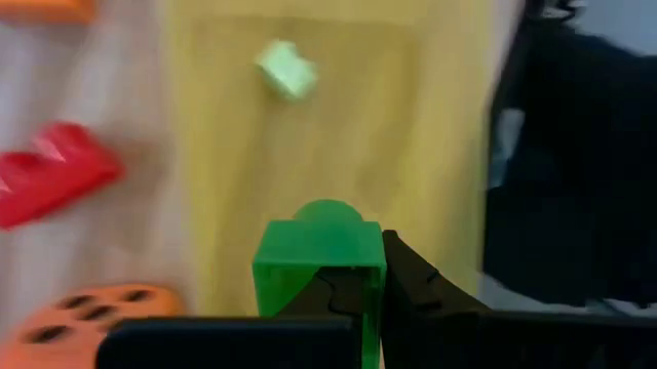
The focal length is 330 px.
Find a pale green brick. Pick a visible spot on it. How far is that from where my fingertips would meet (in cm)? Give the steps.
Where the fingertips would meet: at (362, 246), depth ≈ 11.0 cm
Pale green brick: at (285, 70), depth ≈ 20.5 cm
Ahead = object depth − fingertip depth = 20.5 − 11.0 = 9.5 cm
Right of the fingertips ≈ -3.8 cm
Down from the fingertips ≈ -9.2 cm
Straight-line distance = √(ahead² + right² + down²) = √(9.5² + (-3.8)² + (-9.2)²) = 13.8 cm
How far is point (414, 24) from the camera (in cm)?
26.0
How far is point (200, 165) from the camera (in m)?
0.232
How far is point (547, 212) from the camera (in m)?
0.332
